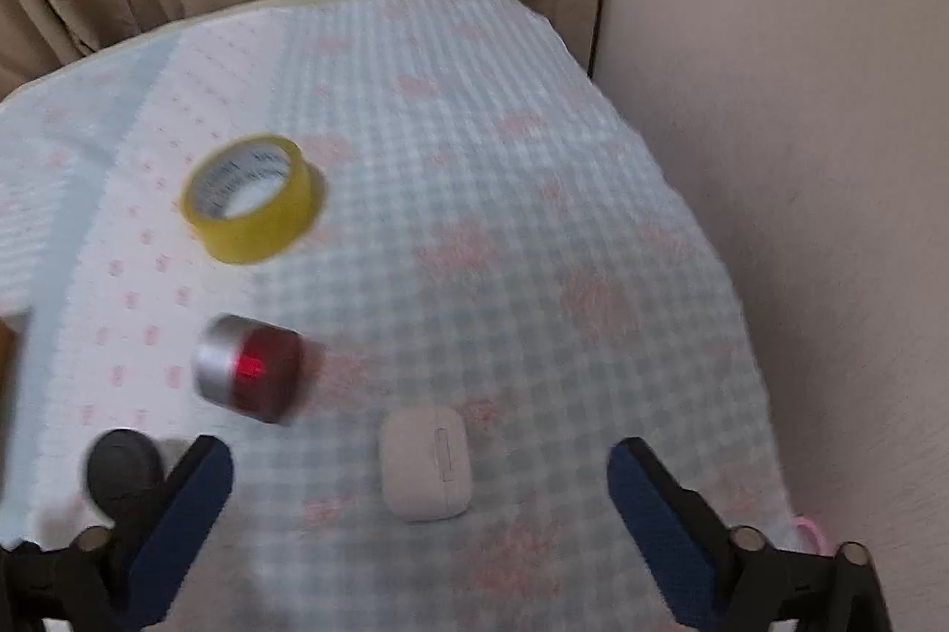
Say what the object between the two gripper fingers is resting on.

It is resting on a checkered fabric with a pink floral pattern.

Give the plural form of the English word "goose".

Geese

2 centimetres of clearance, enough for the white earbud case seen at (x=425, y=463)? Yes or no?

no

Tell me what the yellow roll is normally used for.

It is normally used for sticking things together or sealing packages.

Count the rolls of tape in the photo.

One roll

